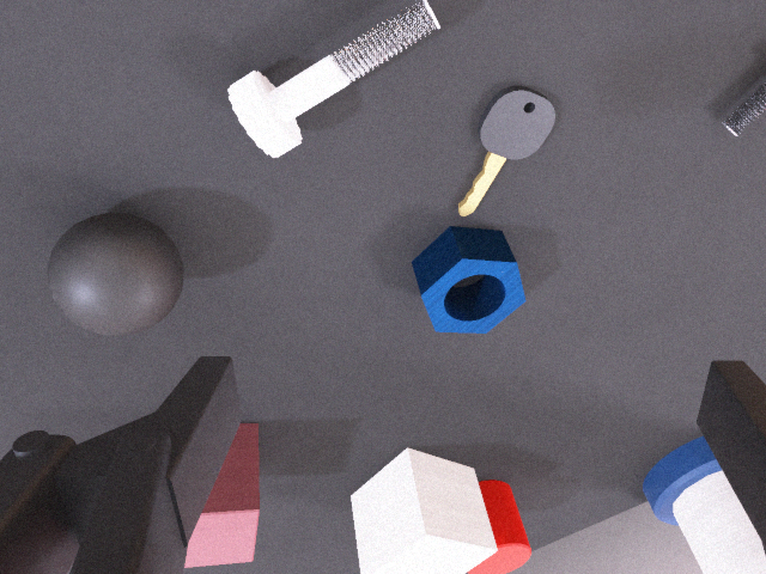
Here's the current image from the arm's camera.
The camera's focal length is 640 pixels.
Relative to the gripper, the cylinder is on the right.
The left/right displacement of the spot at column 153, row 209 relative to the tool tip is 4.0 in left.
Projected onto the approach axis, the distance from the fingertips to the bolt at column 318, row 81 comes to 3.7 in.
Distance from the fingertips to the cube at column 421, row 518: 8.7 in.
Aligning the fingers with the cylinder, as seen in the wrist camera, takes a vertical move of 8.7 in down.
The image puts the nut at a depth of 10.5 in.
